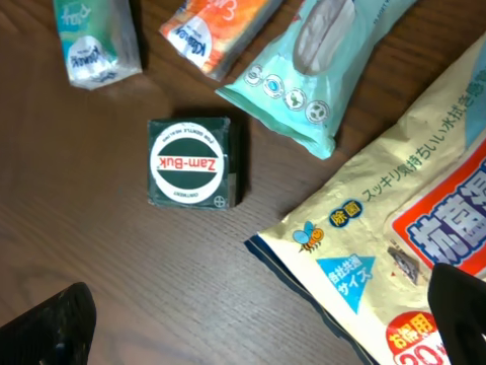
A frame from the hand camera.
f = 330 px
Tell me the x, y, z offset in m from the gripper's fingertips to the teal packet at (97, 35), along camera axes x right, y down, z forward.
-0.108, -0.137, 0.135

